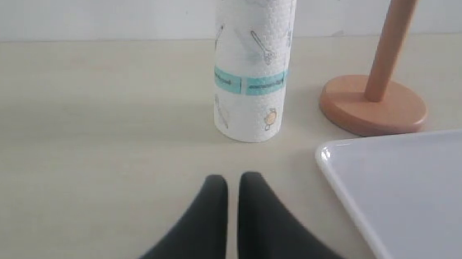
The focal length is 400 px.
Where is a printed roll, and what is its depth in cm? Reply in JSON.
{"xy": [255, 41], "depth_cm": 38.4}
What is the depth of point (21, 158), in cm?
40.1
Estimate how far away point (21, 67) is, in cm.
56.3
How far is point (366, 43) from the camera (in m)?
0.712
